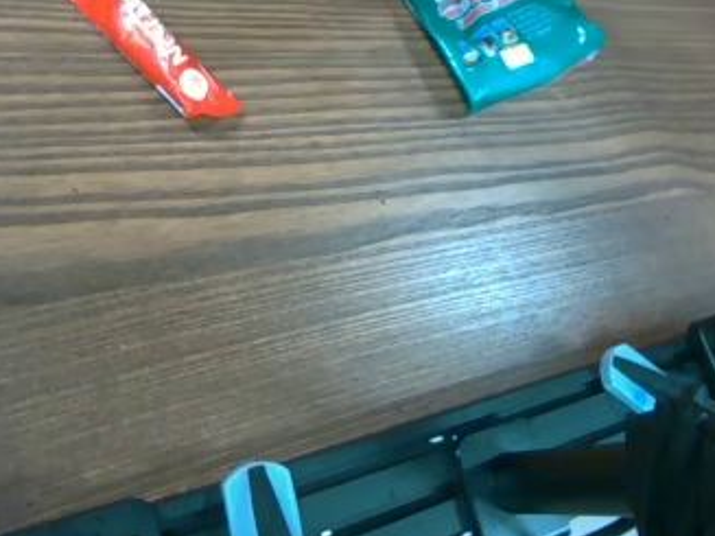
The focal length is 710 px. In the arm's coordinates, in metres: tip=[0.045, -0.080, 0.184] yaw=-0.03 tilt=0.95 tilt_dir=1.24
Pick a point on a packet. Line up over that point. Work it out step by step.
Packet: pixel (119, 14)
Going straight down, the gripper lands at: (97, 480)
Error right in the image ≈ -0.018 m, ignoring height (the point only appears right of the landing spot because of the viewpoint)
Error up in the image ≈ 0.200 m
Image right, in the arm's axes = (cos(yaw), sin(yaw)) = (cos(-0.03), sin(-0.03)) = (1.000, -0.030)
Image up, in the arm's axes = (-sin(yaw), cos(yaw)) = (0.030, 1.000)
Move = error right · image right + error up · image up = -0.018 · (1.000, -0.030) + 0.200 · (0.030, 1.000) = (-0.012, 0.201) m
Target = tip + move = (0.045, -0.080) + (-0.012, 0.201) = (0.033, 0.121) m
Length of the move = √((-0.012)² + 0.201²) = 0.201 m
Lined up before the move (within 0.02 m)? 0.201 ≥ 0.02, so no
